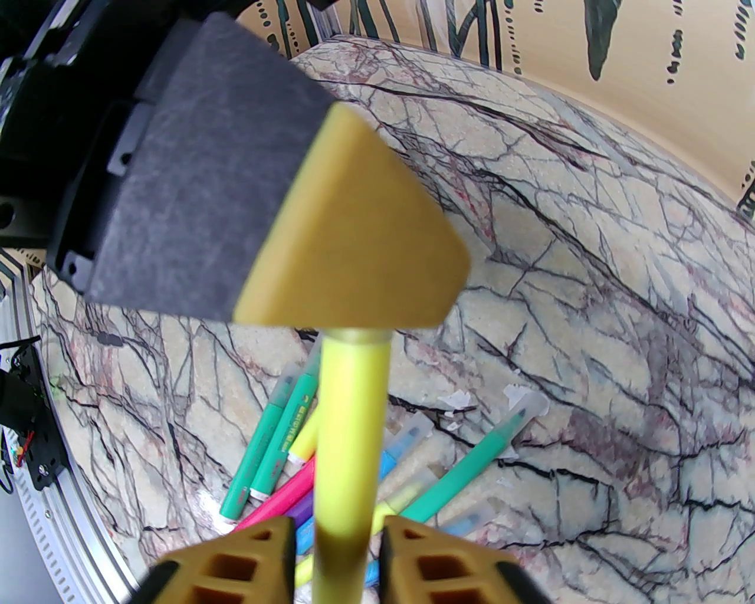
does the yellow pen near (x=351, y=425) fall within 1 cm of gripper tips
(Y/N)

N

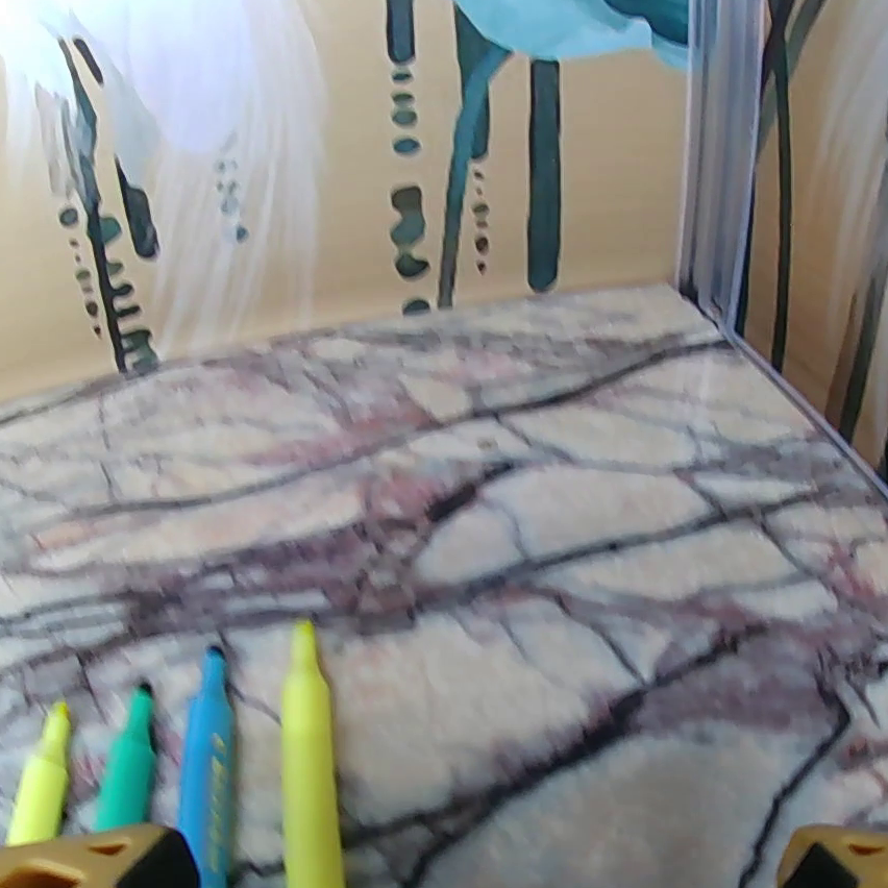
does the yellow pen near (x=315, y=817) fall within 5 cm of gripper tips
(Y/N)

N

